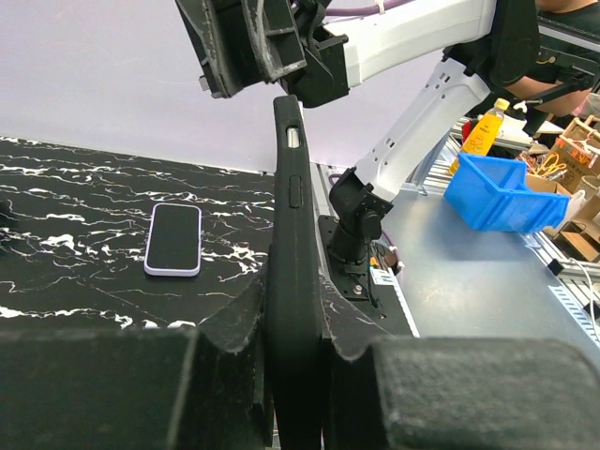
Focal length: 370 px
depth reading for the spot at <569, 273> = 74.6 cm.
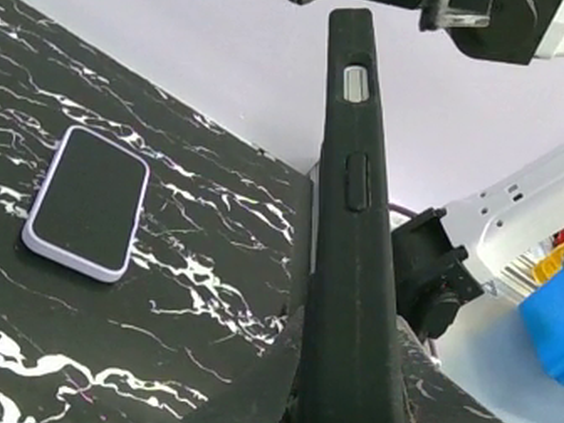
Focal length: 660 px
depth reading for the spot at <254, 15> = 77.0 cm.
